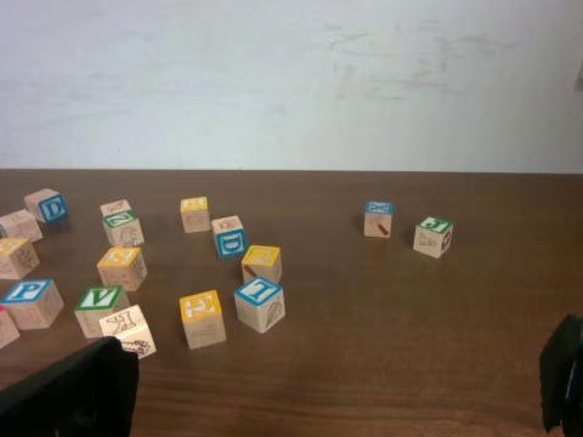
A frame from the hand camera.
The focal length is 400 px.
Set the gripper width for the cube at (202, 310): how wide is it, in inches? around 1.2 in
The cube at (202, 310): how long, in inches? around 1.6 in
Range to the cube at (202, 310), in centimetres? around 31.4 cm
